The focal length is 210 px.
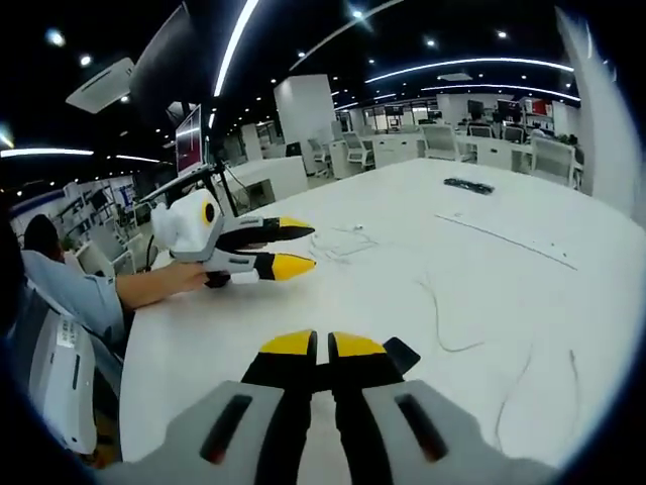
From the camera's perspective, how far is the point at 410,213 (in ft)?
1.33

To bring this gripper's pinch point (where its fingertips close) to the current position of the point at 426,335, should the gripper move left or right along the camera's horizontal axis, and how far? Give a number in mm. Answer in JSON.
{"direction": "right", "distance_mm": 85}

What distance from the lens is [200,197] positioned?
0.22 meters

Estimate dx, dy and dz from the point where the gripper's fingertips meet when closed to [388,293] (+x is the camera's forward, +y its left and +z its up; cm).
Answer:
(10.3, -6.3, -0.6)

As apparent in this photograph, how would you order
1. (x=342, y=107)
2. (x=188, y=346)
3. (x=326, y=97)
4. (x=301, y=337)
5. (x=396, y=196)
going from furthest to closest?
(x=342, y=107) > (x=326, y=97) > (x=396, y=196) > (x=188, y=346) > (x=301, y=337)

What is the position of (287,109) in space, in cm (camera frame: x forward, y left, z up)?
(439.7, 85.8, 314.1)

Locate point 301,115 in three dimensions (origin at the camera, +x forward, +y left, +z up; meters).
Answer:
(4.318, 0.497, 2.876)

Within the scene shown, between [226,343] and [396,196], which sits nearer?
[226,343]

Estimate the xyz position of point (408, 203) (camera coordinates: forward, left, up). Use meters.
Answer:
(0.456, -0.196, 0.084)

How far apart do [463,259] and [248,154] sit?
234.37 inches

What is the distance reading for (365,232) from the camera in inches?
14.67

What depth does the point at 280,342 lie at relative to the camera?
0.10 metres

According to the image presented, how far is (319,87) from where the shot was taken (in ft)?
13.98

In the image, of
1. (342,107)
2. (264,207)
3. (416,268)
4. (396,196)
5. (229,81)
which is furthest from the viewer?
(342,107)

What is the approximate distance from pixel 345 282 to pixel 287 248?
0.507 feet

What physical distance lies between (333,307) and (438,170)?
717mm

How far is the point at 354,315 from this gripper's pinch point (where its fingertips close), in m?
0.09

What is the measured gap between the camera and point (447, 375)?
12.5cm

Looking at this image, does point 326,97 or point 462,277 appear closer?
point 462,277

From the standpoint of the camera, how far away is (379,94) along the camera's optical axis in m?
4.95

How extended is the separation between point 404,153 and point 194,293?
116.89 inches

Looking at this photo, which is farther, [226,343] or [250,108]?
[250,108]

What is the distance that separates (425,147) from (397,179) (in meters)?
2.12

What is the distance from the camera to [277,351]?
0.09 metres

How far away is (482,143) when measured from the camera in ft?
5.41

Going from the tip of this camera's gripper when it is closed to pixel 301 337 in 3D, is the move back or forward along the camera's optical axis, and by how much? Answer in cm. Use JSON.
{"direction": "back", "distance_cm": 2.6}

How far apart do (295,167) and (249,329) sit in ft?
7.36
